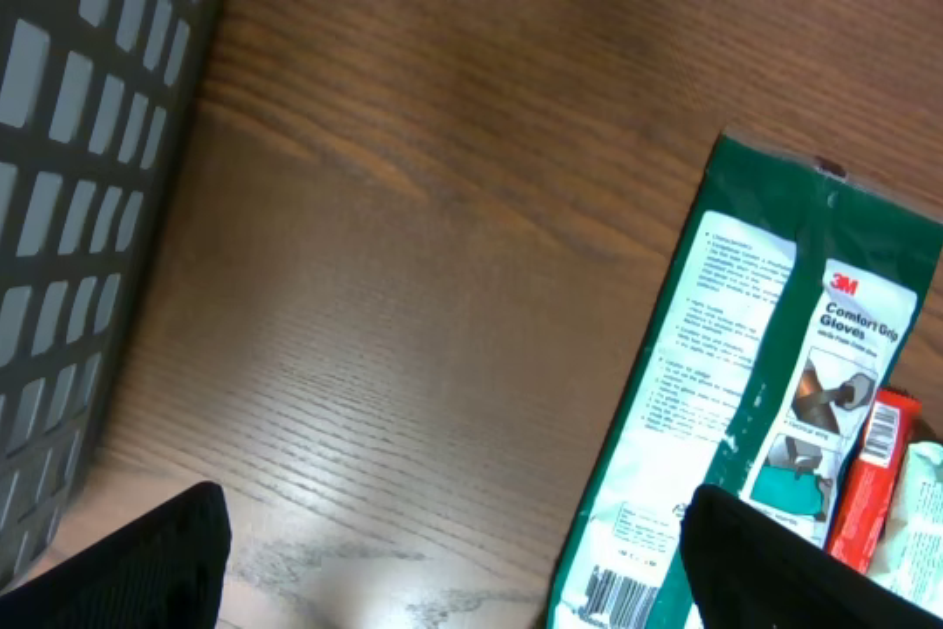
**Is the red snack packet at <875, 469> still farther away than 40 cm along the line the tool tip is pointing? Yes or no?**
no

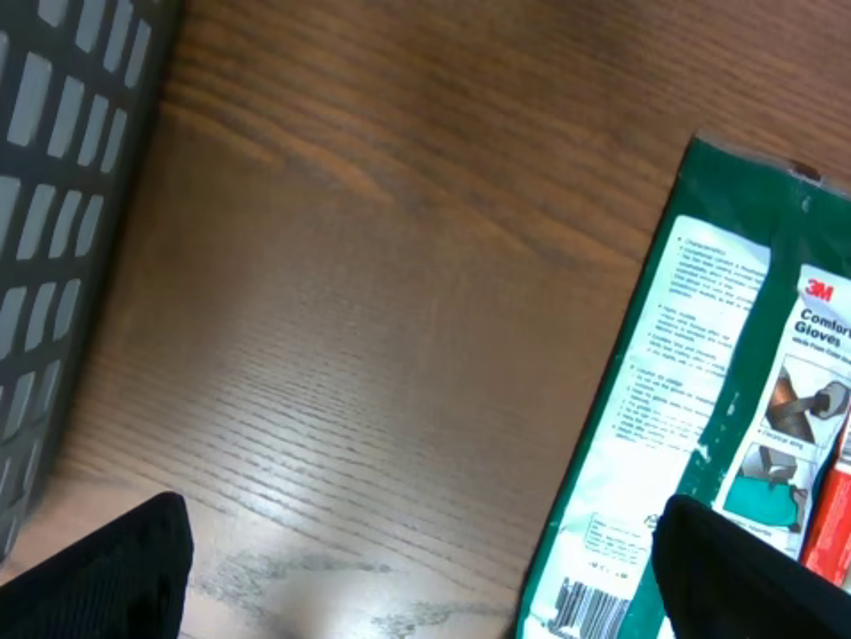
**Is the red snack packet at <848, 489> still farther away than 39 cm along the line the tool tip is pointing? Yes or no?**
no

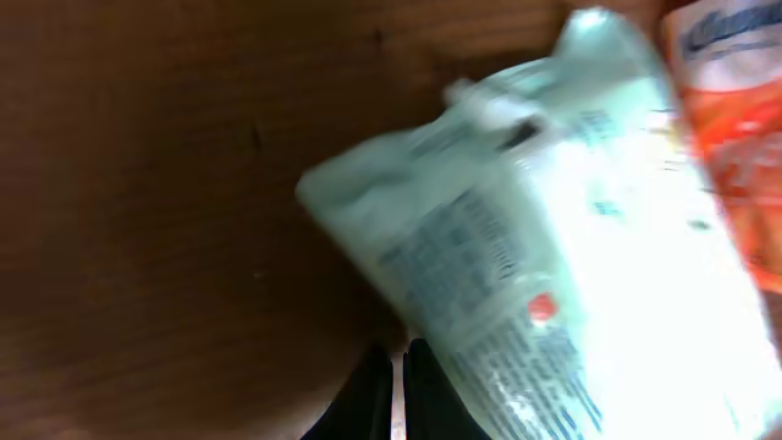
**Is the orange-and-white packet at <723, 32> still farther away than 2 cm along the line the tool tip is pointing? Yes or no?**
yes

